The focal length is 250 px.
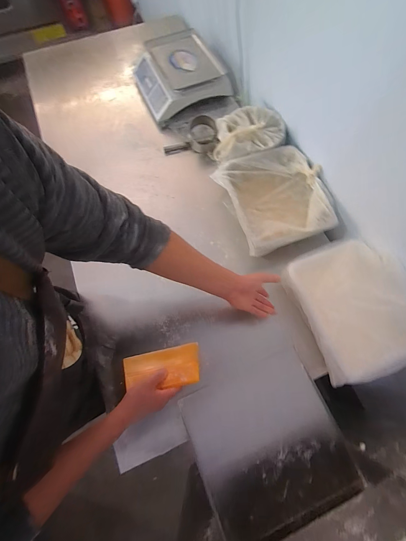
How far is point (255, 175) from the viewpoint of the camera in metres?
0.806

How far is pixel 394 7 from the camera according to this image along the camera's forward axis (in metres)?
0.830

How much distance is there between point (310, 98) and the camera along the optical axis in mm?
1239

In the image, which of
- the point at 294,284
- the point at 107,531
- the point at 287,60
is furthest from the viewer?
the point at 107,531

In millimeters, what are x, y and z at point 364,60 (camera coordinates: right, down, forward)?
(683, -884, 1019)

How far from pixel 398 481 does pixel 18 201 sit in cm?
67.9

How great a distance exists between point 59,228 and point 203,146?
2.628 feet

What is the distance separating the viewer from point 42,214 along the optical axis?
0.857 ft

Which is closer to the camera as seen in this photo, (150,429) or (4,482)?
(4,482)

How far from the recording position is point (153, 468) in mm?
1294

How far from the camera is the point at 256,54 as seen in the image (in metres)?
1.137

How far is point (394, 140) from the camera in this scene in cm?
123.3

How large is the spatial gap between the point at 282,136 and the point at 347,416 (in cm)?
97.4

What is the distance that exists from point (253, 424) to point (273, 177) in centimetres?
100.3

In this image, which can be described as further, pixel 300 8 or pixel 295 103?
pixel 295 103

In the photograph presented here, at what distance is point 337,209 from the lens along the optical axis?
0.733 meters

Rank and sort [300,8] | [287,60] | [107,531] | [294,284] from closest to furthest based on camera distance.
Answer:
1. [294,284]
2. [300,8]
3. [287,60]
4. [107,531]

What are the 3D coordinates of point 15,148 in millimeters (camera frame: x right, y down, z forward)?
(-159, -104, 217)

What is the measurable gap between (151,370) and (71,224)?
447mm

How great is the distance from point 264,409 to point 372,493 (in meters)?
0.737

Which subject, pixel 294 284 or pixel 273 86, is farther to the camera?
pixel 273 86

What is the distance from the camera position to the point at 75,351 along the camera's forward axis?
419mm

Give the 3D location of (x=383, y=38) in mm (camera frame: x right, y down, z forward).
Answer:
(703, -901, 934)
